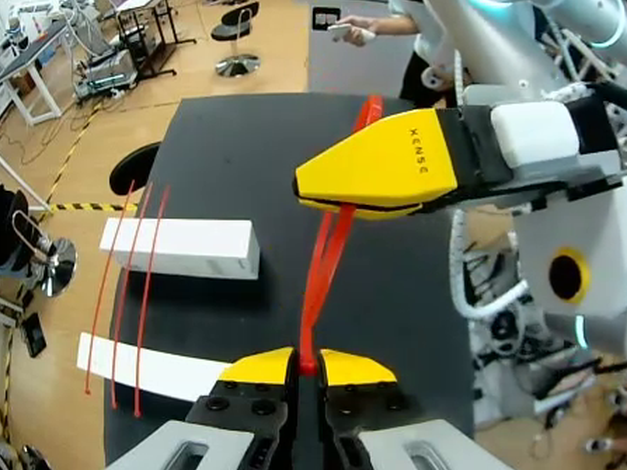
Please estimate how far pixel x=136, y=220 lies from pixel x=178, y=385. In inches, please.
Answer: Estimated: 11.1 inches.
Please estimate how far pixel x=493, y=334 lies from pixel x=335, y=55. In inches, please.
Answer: Estimated: 67.6 inches.
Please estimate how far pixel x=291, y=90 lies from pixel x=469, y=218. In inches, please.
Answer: Estimated: 57.5 inches.
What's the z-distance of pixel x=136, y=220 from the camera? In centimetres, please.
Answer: I'd say 45.1 centimetres.
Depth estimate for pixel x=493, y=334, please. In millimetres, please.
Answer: Around 1084 millimetres.
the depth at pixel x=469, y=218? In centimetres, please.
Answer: Looks like 148.2 centimetres.
